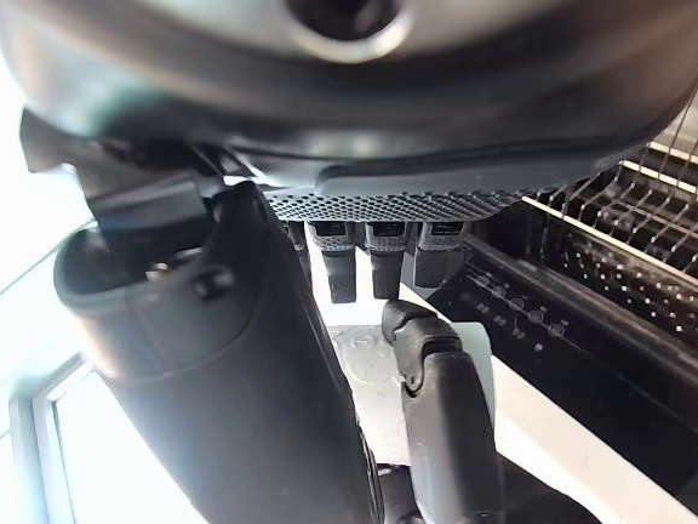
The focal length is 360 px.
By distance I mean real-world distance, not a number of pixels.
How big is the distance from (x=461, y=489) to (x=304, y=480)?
0.073 metres

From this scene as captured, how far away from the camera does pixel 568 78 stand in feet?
0.155

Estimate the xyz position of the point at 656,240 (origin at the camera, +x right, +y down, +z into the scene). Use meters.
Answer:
(0.330, -0.022, 0.389)

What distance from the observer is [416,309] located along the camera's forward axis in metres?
0.146

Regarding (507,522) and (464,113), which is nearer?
(464,113)

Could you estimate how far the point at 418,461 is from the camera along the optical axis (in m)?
0.126

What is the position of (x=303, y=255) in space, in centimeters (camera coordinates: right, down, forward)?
(-1.9, -0.3, 15.2)

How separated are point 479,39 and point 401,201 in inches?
1.70

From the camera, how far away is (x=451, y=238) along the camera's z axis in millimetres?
131

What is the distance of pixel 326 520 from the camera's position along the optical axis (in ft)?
0.249

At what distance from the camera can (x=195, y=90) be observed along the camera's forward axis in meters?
0.045

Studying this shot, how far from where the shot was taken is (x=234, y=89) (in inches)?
1.80

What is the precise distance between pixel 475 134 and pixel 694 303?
0.436m

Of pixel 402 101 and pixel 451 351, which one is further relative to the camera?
pixel 451 351

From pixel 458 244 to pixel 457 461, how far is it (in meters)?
0.075

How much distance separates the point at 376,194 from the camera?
0.064 metres

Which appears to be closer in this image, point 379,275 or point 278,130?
point 278,130
